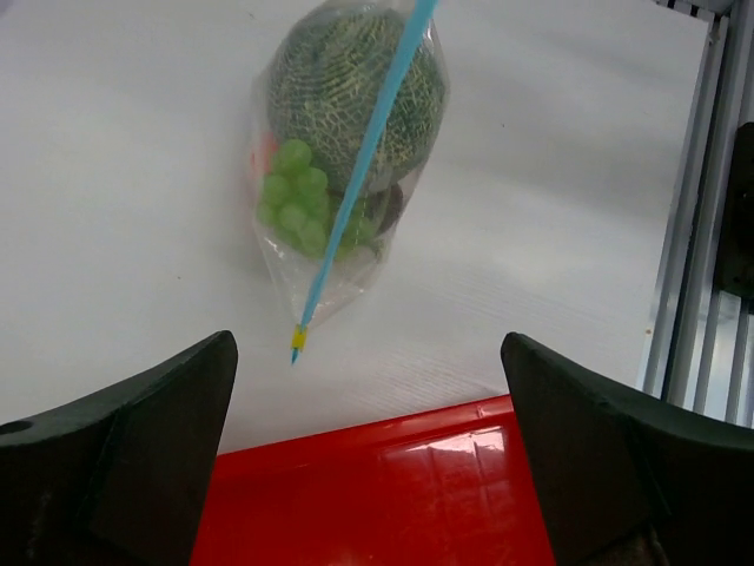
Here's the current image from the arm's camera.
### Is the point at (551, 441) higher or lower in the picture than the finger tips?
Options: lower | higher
lower

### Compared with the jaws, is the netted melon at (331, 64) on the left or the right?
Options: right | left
left

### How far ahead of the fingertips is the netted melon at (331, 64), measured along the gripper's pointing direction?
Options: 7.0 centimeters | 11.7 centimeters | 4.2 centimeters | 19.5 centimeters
19.5 centimeters

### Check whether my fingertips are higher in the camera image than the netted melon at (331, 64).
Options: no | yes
no

